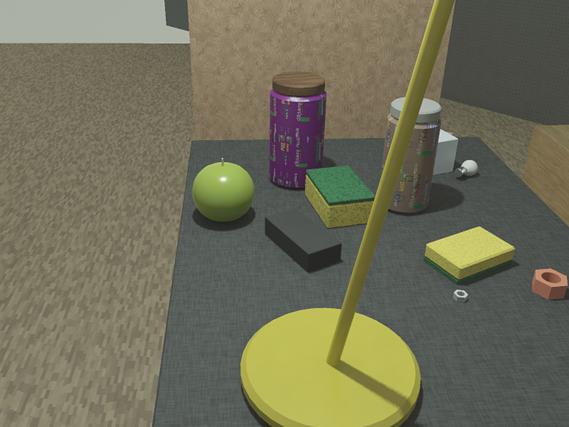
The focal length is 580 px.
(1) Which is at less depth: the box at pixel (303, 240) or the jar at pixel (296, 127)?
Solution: The box is closest.
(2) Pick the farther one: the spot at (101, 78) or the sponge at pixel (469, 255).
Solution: That's the spot at (101, 78).
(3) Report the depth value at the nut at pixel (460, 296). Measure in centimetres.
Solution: Approximately 61.3 cm.
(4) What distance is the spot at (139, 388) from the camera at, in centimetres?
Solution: 157.0 cm, roughly.
